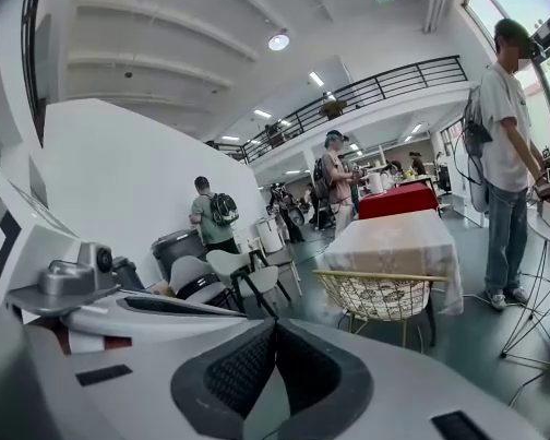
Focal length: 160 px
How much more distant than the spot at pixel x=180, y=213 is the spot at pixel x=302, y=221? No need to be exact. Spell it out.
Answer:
Four feet
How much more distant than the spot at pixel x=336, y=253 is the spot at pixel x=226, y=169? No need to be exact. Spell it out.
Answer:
Nine feet
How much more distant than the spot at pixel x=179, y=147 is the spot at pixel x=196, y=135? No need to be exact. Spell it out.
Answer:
Nine feet
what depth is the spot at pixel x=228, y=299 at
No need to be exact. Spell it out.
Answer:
Six feet
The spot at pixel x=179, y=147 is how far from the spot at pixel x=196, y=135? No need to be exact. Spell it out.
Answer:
Twelve feet
